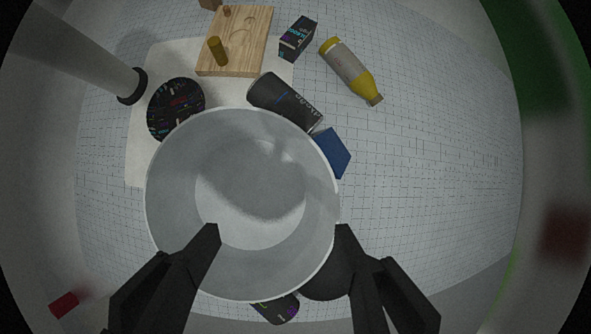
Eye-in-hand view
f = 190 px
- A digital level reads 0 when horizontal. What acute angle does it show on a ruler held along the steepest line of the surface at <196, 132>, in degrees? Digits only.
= 88
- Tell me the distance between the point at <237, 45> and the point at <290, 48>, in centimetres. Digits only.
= 10.8
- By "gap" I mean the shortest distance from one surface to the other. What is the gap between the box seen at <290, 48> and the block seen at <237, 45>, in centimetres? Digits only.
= 2.8
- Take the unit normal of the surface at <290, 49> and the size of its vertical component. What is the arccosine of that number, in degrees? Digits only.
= 89
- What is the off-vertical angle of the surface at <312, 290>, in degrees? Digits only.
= 38
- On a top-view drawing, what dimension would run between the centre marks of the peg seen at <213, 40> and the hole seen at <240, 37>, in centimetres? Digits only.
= 6.4
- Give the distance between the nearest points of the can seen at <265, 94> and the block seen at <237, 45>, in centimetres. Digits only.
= 2.1
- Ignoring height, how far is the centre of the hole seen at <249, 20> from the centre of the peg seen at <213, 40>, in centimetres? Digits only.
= 11.4
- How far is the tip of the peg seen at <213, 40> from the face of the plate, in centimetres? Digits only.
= 6.8
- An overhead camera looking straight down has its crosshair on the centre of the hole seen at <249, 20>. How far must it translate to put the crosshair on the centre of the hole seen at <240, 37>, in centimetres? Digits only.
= 5.0
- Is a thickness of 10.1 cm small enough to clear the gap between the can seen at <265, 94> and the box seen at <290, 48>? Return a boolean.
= False
